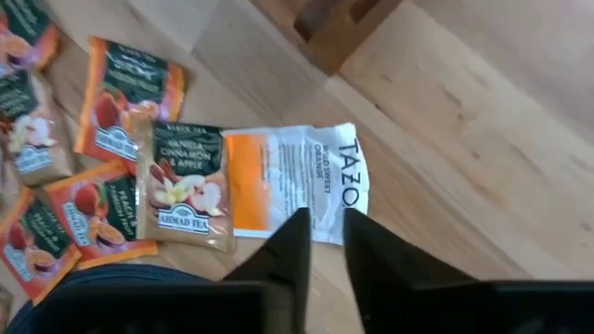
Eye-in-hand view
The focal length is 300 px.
Along the camera's viewing axis, the packet at [183, 186] is 0.175m out.
The real-world distance between the white-and-orange sachet at [294, 184] and the spot at [196, 140] is approximately 0.062m.
When the spot at [415, 276] and the white-and-orange sachet at [294, 184] are compared by camera distance, the farther is the white-and-orange sachet at [294, 184].
The spot at [358, 165] has a depth from the camera of 0.147m.
Along the camera's viewing axis, the spot at [538, 234] is 0.137m out.
Of the two, the spot at [482, 162] and the spot at [196, 140], the one nearest the camera is the spot at [482, 162].
